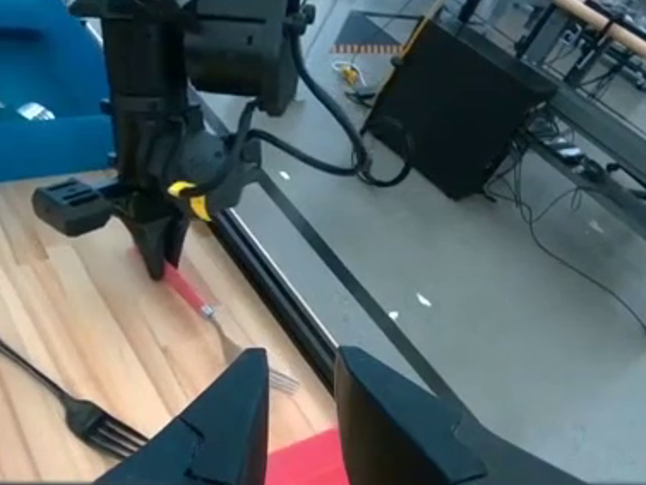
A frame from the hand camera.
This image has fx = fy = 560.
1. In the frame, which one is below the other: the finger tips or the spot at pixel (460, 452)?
In the frame, the spot at pixel (460, 452) is below the finger tips.
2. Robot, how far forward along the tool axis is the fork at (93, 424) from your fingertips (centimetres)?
21.2 cm or so.
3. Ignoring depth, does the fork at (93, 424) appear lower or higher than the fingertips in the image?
The fork at (93, 424) is lower in the image.
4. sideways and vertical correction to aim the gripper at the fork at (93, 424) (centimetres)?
About 11.7 cm to the left and 16.8 cm down.
